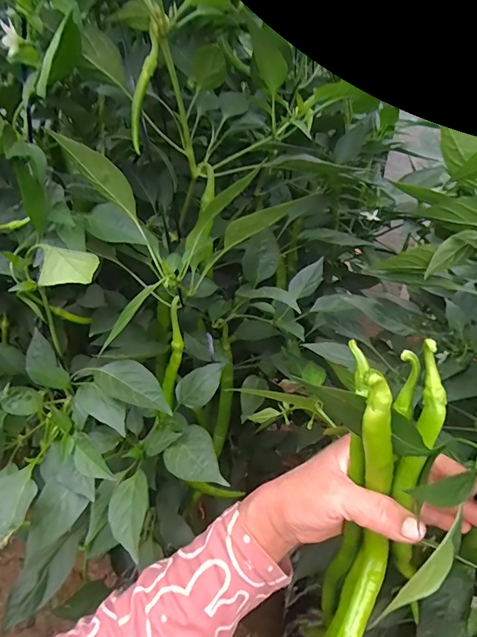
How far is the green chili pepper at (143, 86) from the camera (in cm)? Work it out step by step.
Opposite edges: (156, 32), (134, 150)
Physical size: about 8.5 cm
Size in the image = sqrt((156 - 134)^2 + (150 - 32)^2) = 120 px
Focal length: about 410 px
Distance = focal length * physical size / size in the image = 410 * 8.5 / 120 = 29.0 cm
